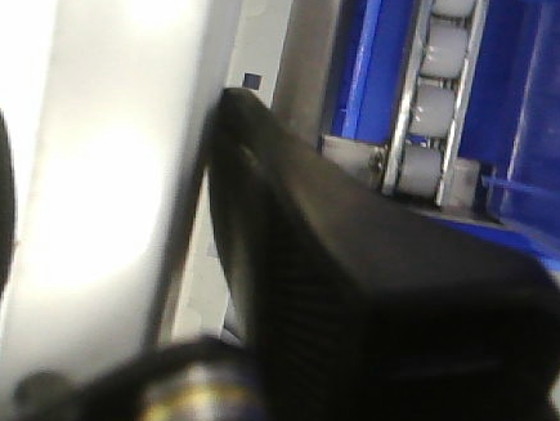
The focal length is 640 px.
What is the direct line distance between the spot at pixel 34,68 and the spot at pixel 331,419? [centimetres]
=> Approximately 26.1 centimetres.
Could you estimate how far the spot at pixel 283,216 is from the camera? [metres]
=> Its depth is about 0.081 metres.
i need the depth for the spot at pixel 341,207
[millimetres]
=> It's 79 millimetres away.
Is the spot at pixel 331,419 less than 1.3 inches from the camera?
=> No.
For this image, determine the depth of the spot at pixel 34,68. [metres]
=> 0.283 metres, roughly.
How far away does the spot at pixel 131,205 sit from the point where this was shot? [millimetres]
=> Looks like 97 millimetres.
